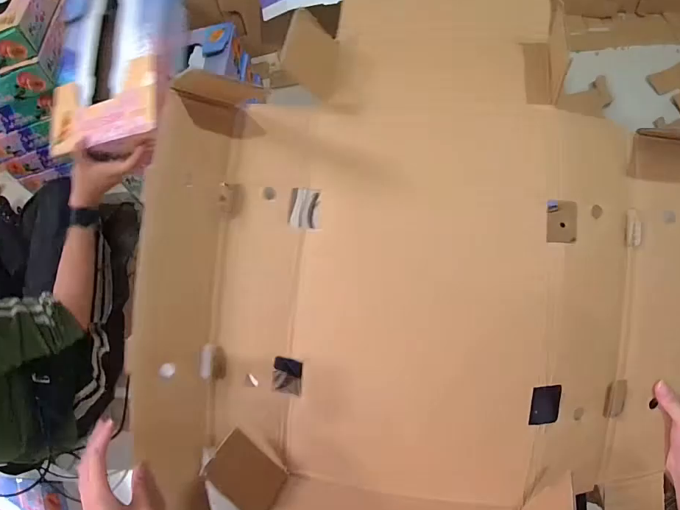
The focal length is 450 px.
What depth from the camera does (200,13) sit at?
1153 mm

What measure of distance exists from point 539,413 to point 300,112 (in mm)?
389

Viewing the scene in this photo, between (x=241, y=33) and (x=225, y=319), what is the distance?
1038 mm

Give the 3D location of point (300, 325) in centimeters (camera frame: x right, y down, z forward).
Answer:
(-4.0, 7.2, 45.3)

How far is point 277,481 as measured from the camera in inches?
16.84

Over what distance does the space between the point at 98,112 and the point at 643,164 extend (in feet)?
2.631

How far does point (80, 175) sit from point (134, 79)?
0.196m

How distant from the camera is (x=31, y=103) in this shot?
2.942ft

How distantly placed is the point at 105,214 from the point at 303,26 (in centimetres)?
66.9

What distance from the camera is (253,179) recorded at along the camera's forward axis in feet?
1.538

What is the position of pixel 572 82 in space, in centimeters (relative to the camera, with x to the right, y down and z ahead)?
(67.1, -48.0, 110.9)

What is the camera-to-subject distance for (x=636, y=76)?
1.086m

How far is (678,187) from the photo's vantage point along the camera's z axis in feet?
1.259

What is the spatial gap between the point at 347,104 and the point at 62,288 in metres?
0.624

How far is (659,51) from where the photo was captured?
116.7 centimetres

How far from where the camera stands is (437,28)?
1.446 ft

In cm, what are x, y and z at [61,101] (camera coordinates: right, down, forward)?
(-53.0, -25.6, 69.2)

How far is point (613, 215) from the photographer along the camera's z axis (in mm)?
386
